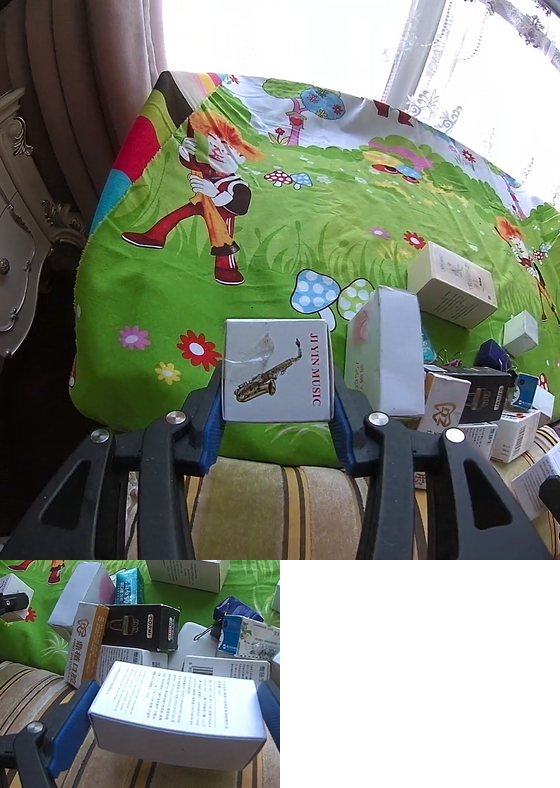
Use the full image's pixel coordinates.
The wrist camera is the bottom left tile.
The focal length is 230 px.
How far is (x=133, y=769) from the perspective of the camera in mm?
142

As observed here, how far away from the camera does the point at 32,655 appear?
0.297 meters

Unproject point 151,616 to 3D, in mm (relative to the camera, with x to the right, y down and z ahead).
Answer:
(9, -48, 185)

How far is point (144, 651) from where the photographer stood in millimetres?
185

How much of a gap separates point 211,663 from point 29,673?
0.203 metres

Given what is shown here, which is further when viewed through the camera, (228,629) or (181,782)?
(228,629)

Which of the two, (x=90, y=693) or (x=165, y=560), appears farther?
(x=165, y=560)

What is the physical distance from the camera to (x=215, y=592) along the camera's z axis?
0.257 meters

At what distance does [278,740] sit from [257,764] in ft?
0.182

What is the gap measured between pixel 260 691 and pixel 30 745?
0.347ft

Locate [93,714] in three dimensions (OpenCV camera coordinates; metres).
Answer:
(-0.022, 0.019, 0.105)

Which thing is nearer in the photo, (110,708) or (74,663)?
(110,708)

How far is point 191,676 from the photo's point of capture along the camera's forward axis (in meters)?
0.121

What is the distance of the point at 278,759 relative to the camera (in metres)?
0.123

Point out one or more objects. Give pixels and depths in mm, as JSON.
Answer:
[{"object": "cream carton", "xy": [187, 560], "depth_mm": 228}, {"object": "black DORMI box", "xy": [139, 627], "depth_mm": 192}]

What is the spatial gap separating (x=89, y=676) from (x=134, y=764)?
9.7cm

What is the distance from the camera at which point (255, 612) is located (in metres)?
0.233

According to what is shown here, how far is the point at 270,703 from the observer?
0.303ft
